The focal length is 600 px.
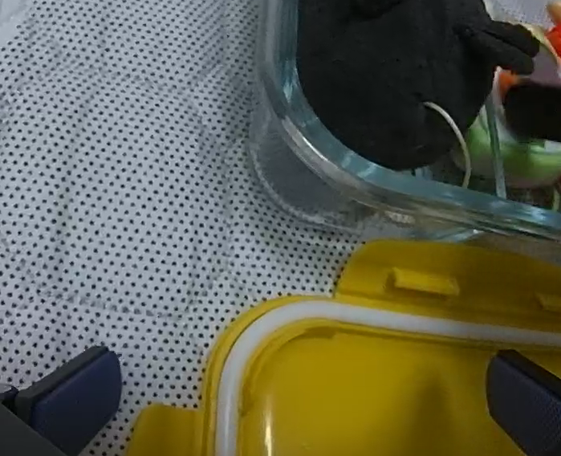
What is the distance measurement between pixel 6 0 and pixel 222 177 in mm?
96

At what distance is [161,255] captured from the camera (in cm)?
16.9

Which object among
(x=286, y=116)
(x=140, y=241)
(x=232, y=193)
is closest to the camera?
(x=286, y=116)

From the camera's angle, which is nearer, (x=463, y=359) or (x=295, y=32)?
(x=295, y=32)

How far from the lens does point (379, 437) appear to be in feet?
0.568

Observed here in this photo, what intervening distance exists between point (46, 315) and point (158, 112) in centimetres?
7.3

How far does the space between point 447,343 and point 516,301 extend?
0.108ft

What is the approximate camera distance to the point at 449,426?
18.3 cm

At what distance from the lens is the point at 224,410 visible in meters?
0.154

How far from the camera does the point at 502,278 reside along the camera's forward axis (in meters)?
0.196

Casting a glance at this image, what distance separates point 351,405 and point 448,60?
0.103m

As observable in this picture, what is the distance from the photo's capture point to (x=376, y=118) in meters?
0.159

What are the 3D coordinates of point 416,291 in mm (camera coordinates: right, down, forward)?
(44, 21, 190)

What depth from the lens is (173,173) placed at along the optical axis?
179 millimetres

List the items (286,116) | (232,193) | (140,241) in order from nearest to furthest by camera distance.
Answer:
(286,116), (140,241), (232,193)

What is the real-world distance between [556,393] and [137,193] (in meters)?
0.124

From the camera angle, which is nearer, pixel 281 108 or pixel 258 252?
pixel 281 108

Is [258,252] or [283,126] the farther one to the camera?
[258,252]

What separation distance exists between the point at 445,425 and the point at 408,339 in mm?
31

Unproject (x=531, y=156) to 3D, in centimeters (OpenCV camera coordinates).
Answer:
(8.4, -2.4, 18.7)

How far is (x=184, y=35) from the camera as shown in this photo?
0.199 meters

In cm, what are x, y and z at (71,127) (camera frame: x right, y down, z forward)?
(-6.3, -3.0, 17.1)

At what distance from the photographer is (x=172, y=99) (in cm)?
19.1
